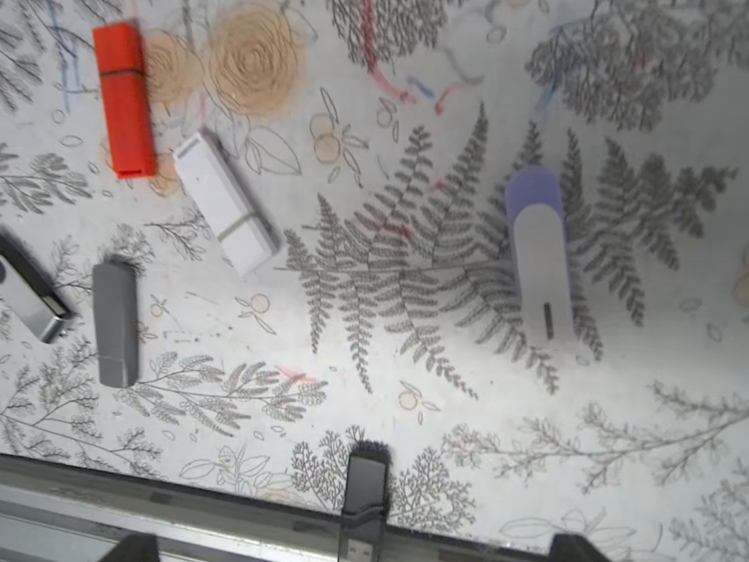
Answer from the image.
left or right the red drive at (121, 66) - left
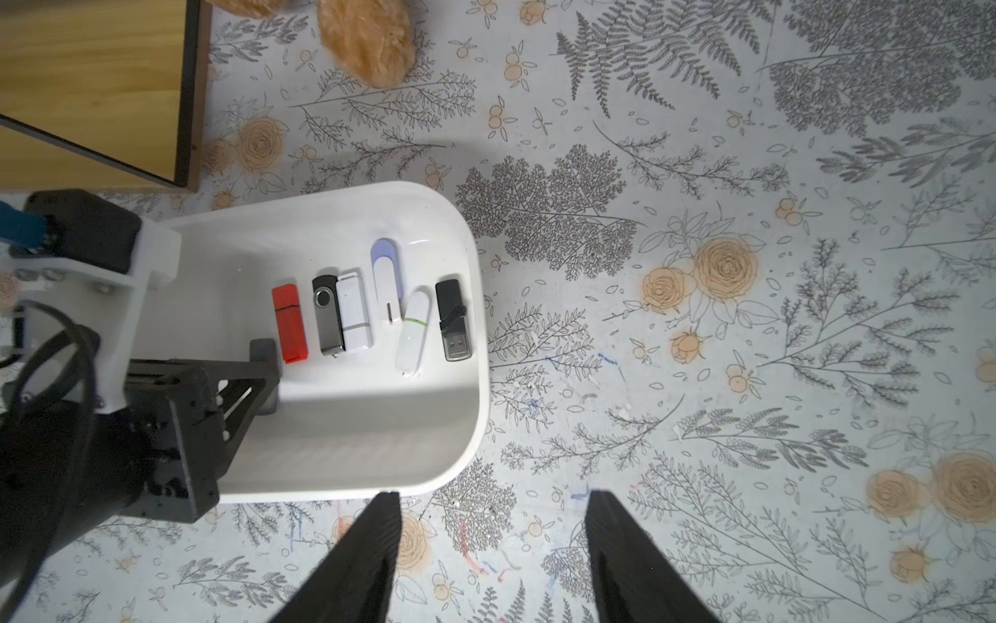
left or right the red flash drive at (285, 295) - left
